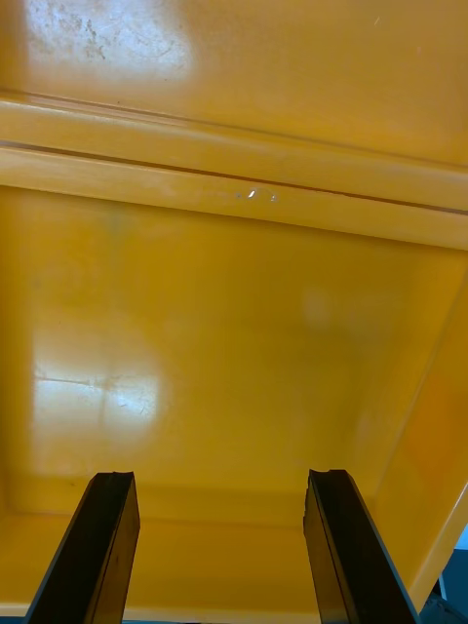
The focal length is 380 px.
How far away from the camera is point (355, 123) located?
20.8 centimetres

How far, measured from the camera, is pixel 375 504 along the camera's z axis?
31.9 centimetres

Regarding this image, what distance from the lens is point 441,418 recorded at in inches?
10.02

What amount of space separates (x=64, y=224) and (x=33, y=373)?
0.352ft

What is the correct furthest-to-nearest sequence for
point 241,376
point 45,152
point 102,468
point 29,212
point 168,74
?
point 102,468 > point 241,376 > point 29,212 > point 168,74 > point 45,152

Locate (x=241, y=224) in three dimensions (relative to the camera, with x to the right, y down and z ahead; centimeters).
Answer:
(1.0, -4.6, 22.6)

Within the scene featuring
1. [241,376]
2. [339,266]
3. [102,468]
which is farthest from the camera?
[102,468]

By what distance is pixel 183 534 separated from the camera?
0.312m

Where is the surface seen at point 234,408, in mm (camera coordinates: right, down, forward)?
(7, 76, 277)

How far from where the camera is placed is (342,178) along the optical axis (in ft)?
0.516

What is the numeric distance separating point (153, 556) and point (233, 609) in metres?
0.070

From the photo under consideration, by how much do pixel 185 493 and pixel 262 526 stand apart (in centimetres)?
7.7

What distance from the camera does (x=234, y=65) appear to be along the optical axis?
0.638 ft

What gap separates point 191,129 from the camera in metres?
0.151

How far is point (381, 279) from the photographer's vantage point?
0.800 ft

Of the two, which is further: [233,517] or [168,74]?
[233,517]

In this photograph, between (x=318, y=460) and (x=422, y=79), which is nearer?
(x=422, y=79)

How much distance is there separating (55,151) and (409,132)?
0.183m

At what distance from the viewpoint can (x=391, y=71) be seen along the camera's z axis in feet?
0.652

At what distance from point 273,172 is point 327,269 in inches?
3.95

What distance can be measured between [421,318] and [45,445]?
0.283 metres

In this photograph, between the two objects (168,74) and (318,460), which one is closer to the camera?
(168,74)

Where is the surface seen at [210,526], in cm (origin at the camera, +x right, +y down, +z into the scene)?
(-1.2, 18.9, 32.1)
